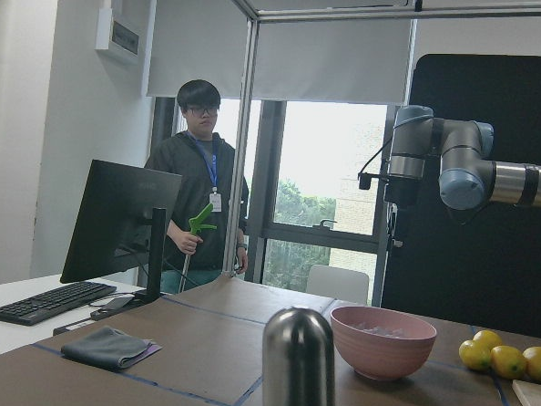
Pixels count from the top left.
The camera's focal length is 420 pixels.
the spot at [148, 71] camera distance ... 2.95 m.
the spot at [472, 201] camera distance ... 0.77 m.
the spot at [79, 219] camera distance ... 1.03 m.
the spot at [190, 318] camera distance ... 1.00 m.
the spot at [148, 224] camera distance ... 1.35 m.
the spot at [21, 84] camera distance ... 2.23 m.
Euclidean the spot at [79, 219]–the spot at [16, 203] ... 1.50 m.
